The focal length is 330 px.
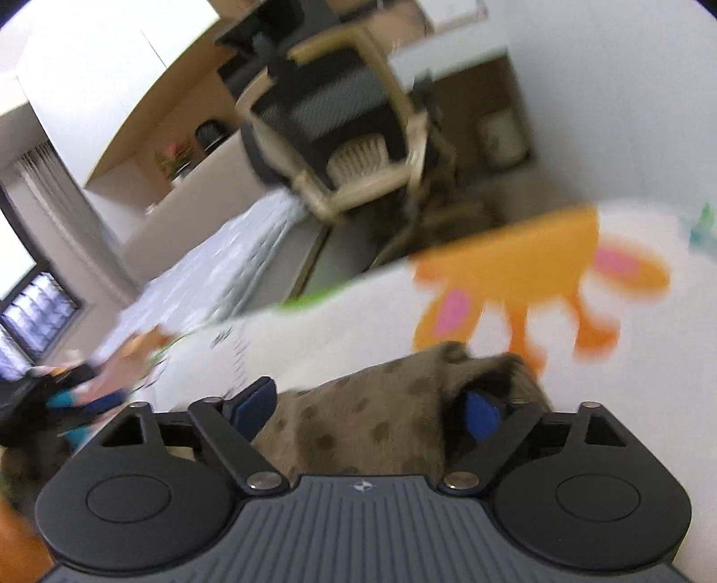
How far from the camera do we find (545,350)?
0.173m

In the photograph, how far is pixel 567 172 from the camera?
1042mm

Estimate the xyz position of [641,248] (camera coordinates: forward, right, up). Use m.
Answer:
(0.175, 0.196, 0.041)

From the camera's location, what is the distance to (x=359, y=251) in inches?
54.13

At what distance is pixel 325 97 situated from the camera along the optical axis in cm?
84.3

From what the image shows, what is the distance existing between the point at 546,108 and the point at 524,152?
596mm

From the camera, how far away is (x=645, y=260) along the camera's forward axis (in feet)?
0.546

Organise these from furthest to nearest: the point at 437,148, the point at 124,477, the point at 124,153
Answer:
the point at 124,153 > the point at 437,148 > the point at 124,477

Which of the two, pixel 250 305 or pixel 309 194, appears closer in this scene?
pixel 250 305

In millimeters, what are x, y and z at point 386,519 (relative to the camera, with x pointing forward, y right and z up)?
(46, 3, -35)

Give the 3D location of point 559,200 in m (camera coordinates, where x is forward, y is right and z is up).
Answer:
(1.145, 0.789, 0.428)

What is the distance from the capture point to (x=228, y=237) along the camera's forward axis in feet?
3.729

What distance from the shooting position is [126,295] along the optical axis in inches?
81.27

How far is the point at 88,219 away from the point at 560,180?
301.3 cm

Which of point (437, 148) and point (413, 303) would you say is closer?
point (413, 303)

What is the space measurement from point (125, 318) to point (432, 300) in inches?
70.36

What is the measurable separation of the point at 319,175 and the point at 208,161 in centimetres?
67.4

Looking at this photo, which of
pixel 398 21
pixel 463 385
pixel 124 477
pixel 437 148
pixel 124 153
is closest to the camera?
pixel 124 477

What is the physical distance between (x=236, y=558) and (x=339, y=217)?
3.581 ft

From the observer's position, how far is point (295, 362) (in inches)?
11.61

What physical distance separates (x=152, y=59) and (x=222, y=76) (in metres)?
0.435

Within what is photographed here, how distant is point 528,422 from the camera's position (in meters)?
0.077

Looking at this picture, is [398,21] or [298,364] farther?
[398,21]
